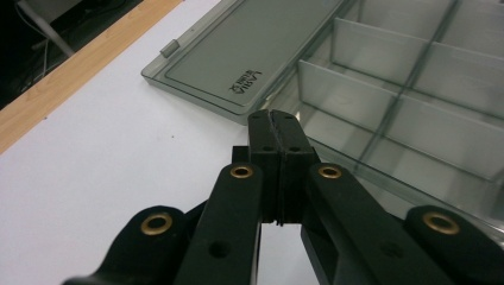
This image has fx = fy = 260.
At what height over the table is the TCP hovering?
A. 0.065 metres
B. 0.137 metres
A

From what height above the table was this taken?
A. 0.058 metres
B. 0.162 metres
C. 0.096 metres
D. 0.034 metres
B

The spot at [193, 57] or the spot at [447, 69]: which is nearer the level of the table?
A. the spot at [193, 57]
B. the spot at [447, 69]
A

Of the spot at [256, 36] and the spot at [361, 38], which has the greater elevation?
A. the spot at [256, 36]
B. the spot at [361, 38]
B

